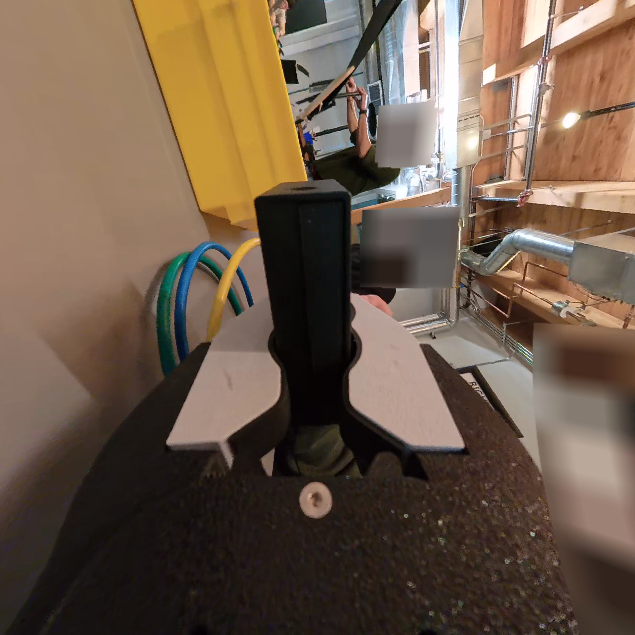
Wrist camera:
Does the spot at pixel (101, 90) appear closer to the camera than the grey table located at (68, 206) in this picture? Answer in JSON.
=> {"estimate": false}
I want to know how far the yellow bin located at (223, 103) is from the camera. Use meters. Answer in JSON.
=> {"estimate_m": 0.234}
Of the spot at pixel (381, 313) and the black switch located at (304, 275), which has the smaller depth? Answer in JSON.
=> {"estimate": "black switch located at (304, 275)"}
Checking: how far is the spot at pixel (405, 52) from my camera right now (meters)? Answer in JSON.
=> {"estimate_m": 4.376}
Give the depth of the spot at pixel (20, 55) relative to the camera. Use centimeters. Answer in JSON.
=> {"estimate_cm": 11.1}
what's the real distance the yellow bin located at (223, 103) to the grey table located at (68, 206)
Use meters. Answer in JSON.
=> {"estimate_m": 0.183}
